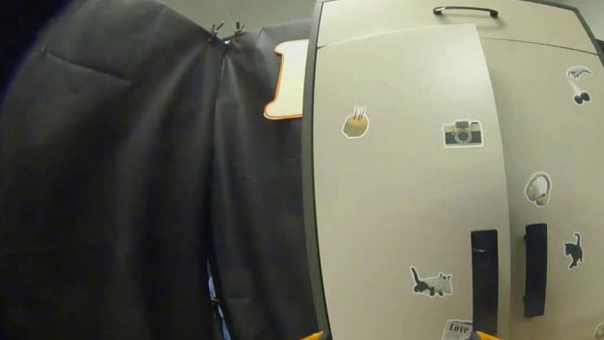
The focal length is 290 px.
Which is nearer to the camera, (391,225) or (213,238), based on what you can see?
(391,225)

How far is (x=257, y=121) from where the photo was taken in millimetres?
838

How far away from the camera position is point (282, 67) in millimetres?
830

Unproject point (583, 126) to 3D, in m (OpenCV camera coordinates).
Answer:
(0.366, -0.092, 0.244)

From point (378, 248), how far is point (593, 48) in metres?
0.54

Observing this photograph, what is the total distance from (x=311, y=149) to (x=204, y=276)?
58.8 centimetres

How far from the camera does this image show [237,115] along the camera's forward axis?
86.4 cm

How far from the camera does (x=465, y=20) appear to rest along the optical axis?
368 millimetres

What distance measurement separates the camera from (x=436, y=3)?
0.39 m

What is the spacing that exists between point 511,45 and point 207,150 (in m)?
0.78

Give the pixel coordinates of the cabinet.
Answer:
[402,262]

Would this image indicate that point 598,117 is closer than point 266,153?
Yes

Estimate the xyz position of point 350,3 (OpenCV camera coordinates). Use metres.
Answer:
(0.053, -0.361, 0.452)

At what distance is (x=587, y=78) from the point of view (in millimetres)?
252

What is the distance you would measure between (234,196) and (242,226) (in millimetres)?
99

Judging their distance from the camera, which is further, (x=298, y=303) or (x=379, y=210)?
(x=298, y=303)

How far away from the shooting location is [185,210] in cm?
71.5

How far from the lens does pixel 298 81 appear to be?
0.80 m
